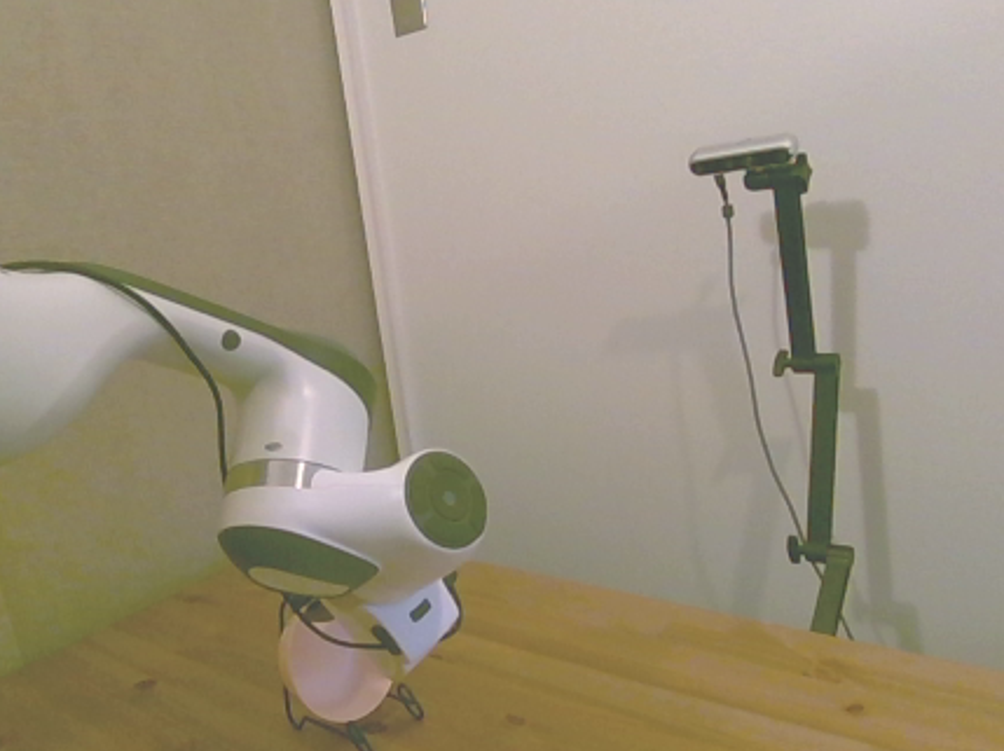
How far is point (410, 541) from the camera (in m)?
0.598
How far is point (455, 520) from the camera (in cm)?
60.8
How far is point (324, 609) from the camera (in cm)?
83.4
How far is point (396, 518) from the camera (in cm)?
59.5
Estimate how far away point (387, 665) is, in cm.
78.7
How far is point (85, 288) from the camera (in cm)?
51.8
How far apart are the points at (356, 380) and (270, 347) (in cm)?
6.8
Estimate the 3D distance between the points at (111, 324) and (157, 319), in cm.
4.0
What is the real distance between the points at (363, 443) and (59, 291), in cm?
23.4
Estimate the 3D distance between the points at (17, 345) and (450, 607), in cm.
41.0
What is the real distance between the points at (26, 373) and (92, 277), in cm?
9.1
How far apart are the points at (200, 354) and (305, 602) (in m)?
0.334
